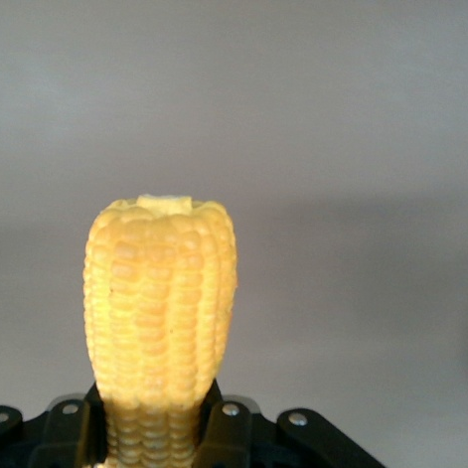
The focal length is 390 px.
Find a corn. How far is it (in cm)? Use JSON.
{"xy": [159, 273], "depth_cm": 9.7}
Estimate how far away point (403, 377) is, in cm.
51.3
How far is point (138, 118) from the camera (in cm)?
44.0
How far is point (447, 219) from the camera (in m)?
0.45
